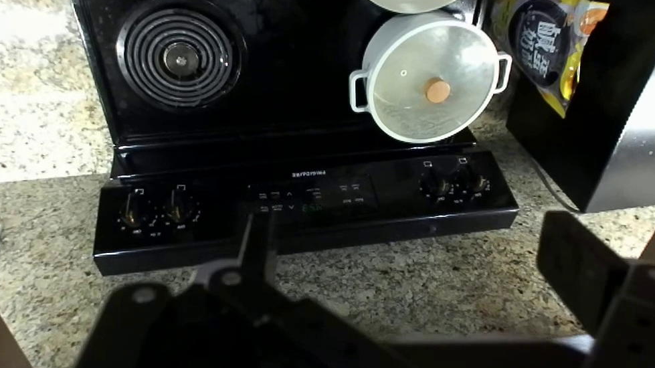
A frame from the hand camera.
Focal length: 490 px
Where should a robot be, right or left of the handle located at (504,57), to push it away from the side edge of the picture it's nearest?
right
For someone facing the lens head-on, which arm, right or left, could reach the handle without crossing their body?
left
